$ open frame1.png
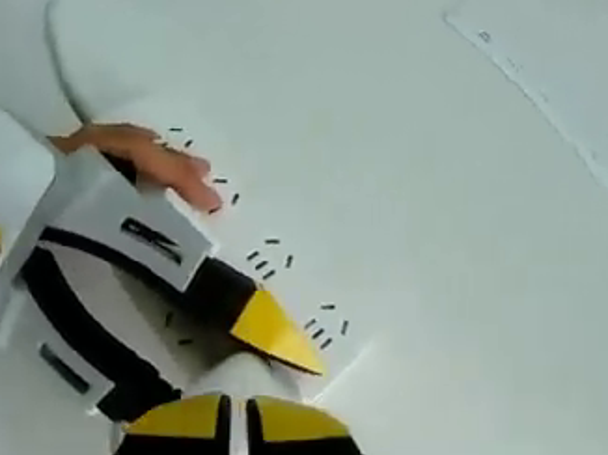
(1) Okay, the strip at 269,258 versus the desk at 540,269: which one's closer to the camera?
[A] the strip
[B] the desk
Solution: A
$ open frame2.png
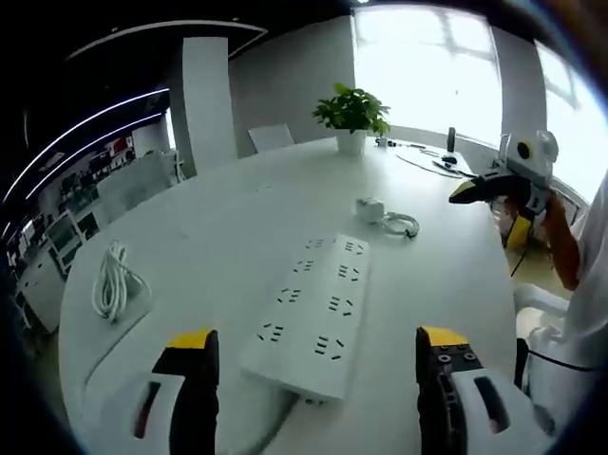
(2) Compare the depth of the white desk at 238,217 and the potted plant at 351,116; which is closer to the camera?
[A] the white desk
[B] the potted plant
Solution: A
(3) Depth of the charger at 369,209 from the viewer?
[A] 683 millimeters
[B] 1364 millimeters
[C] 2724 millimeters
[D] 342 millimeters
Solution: D
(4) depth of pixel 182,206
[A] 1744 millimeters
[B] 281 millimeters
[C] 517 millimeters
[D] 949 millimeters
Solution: C
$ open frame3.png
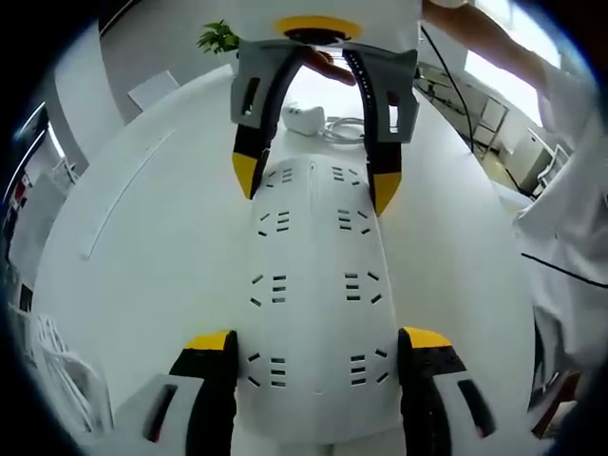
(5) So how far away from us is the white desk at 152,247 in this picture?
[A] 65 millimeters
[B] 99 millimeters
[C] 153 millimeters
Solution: C
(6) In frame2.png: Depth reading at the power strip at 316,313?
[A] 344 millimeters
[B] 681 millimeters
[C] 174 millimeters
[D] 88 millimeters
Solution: C
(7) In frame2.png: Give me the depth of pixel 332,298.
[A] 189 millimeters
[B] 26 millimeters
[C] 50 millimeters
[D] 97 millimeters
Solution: A
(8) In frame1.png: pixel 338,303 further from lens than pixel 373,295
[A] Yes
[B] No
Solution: B
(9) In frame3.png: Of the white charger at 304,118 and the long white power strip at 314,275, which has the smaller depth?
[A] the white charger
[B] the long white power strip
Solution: B
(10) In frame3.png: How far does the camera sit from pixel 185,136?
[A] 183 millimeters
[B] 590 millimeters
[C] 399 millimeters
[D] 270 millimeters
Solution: D
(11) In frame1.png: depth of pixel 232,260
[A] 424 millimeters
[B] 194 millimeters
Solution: B
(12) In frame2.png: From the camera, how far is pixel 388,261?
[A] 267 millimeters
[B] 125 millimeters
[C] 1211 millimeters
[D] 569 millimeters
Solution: A
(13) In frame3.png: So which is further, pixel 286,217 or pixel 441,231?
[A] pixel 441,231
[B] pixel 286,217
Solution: A
